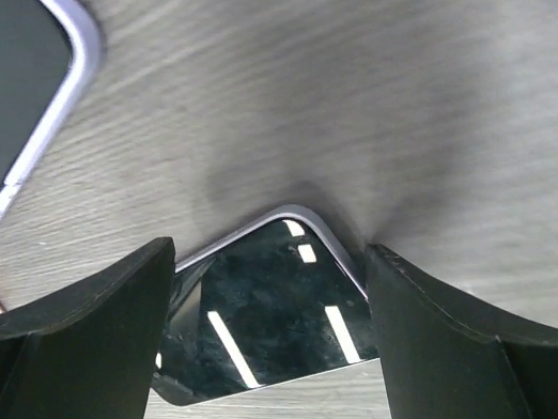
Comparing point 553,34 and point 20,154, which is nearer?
point 553,34

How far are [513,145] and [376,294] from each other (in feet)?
0.195

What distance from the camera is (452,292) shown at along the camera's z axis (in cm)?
9.7

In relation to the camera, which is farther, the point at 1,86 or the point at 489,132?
the point at 1,86

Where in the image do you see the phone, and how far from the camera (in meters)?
(263, 322), 0.175 meters

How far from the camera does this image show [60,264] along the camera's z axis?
0.211 meters

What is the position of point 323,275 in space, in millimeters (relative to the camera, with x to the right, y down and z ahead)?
(16, 24, 155)

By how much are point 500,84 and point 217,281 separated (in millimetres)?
122

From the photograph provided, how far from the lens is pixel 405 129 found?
0.127m

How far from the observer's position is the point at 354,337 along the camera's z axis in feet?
0.543

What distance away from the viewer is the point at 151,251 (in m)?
0.129

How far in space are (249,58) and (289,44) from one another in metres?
0.014

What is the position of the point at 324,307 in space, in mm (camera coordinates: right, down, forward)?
(17, 38, 162)

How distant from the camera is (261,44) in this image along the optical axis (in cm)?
12.7

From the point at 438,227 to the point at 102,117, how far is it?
5.06 inches

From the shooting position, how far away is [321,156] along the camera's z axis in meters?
0.139

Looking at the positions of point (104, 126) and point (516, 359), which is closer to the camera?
point (516, 359)

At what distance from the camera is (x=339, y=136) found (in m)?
0.134
